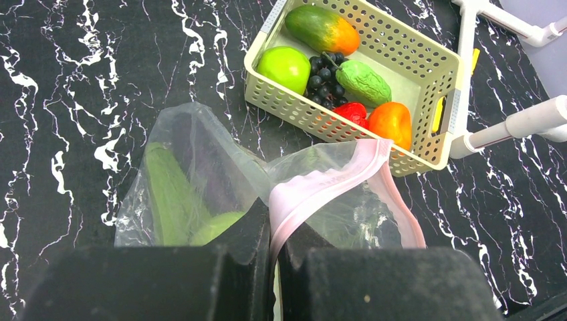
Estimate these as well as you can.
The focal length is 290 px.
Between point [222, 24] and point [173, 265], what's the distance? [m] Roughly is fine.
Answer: 0.49 m.
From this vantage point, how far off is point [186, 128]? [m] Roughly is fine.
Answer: 0.38 m.
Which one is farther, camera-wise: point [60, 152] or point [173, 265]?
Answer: Point [60, 152].
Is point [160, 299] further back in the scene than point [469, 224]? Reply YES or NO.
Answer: NO.
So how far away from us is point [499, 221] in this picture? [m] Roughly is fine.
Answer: 0.48 m.
